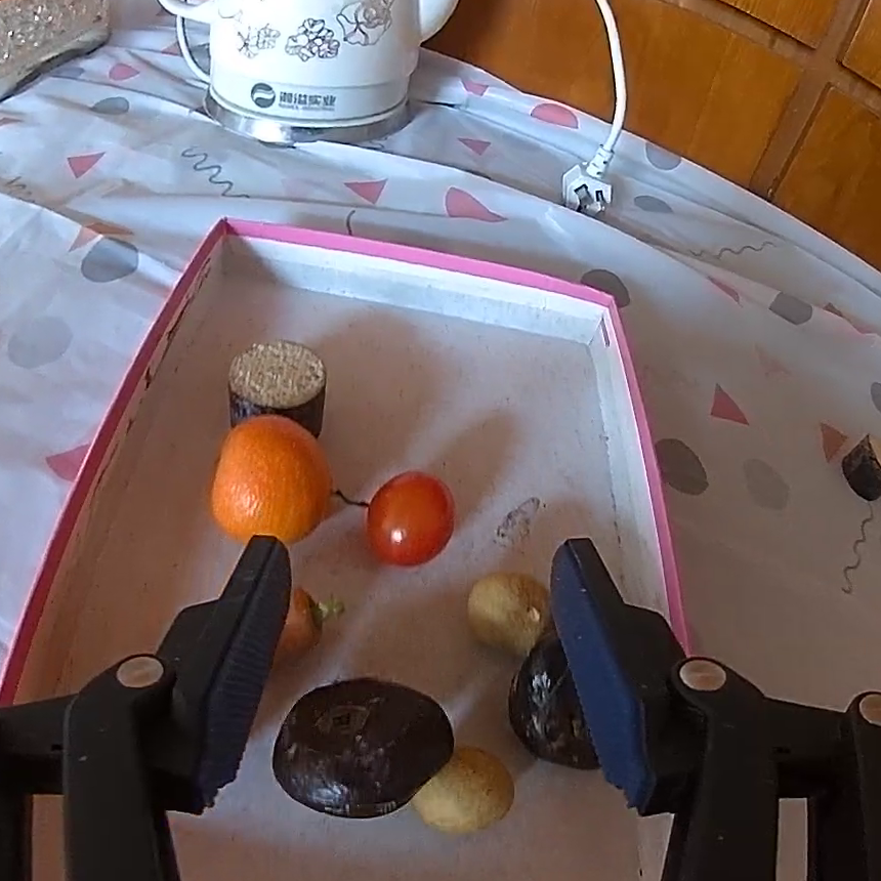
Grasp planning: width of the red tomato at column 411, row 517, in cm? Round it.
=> Best guess: 3 centimeters.
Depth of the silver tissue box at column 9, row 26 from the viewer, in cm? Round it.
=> Roughly 36 centimeters from the viewpoint.
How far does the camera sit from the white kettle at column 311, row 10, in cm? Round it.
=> Roughly 33 centimeters.
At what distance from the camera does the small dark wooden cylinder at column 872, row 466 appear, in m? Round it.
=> The small dark wooden cylinder at column 872, row 466 sits about 0.28 meters away.
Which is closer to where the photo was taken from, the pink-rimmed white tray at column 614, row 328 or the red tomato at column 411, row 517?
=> I'd say the red tomato.
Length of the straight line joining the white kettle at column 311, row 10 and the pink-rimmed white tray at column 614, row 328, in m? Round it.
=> Estimated: 0.26 meters.
